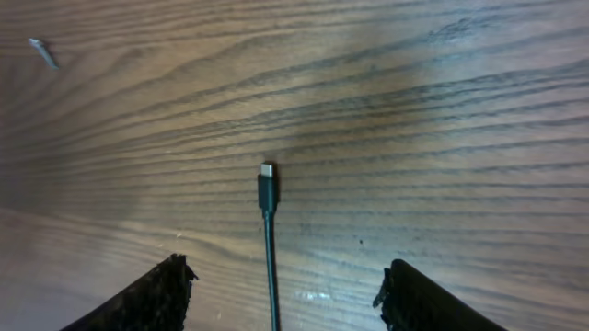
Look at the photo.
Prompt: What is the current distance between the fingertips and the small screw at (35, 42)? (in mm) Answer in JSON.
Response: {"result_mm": 239}

